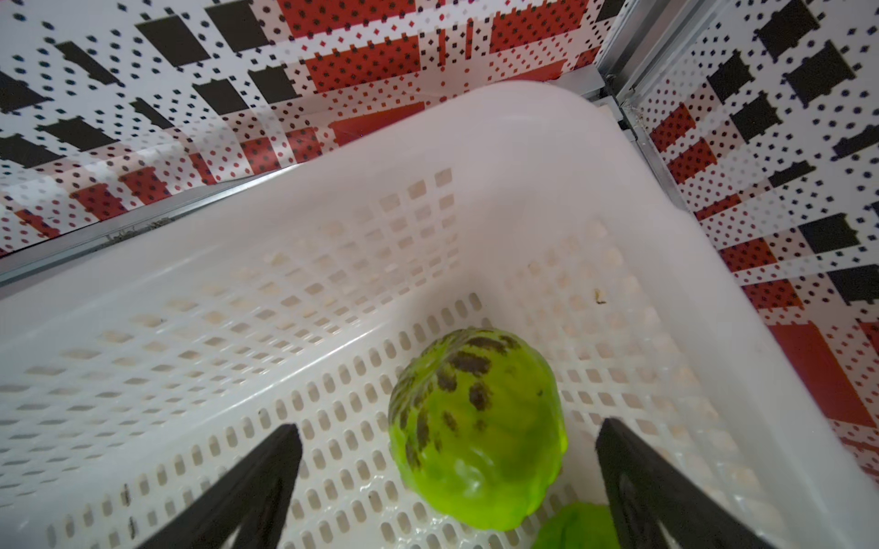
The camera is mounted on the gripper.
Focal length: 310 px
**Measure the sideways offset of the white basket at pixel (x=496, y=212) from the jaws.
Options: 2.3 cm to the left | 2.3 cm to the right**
2.3 cm to the right

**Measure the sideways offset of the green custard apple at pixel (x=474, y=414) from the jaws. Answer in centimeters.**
1.0 cm to the right.

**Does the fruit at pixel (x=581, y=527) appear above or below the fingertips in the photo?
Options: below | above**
below

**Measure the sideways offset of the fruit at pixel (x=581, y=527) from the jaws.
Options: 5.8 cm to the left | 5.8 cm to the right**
5.8 cm to the right

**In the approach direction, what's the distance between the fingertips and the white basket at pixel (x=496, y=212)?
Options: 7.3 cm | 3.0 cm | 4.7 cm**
7.3 cm

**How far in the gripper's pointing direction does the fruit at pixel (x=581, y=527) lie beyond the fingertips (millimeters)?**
9 mm.

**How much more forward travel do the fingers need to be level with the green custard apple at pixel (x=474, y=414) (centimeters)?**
1.2 cm.

